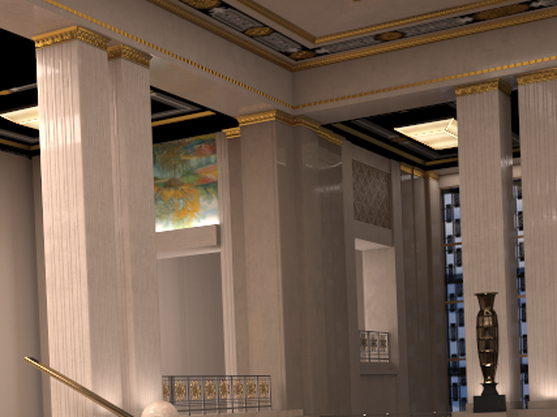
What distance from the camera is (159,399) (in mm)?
16438

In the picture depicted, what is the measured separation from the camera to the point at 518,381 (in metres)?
19.5

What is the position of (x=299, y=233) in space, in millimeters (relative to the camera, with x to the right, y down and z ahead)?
(372, 465, 21117)

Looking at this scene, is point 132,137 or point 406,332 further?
point 406,332

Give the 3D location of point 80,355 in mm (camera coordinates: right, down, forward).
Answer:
(-2638, 1923, 15152)

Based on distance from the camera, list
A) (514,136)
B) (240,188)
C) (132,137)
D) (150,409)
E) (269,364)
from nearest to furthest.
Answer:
(150,409) < (132,137) < (269,364) < (240,188) < (514,136)

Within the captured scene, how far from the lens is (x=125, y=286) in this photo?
1620 cm

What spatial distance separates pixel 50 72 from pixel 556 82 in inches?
324

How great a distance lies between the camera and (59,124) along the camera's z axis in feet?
51.6

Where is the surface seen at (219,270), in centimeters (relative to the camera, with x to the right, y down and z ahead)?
(-151, 158, 2992)

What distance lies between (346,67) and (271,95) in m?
1.41

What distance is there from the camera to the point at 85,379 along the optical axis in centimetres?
1507

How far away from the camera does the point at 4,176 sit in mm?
22707

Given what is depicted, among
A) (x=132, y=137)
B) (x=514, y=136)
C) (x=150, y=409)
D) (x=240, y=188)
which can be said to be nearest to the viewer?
(x=150, y=409)

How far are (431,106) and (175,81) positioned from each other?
506 cm

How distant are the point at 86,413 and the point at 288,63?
8.54 meters

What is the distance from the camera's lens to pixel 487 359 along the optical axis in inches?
702

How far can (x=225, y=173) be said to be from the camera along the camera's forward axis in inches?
867

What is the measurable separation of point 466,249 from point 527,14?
377 centimetres

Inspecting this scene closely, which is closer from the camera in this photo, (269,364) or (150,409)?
(150,409)

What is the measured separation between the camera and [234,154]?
72.0 feet

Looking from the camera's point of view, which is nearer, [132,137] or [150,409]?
[150,409]

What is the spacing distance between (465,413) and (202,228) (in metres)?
6.65
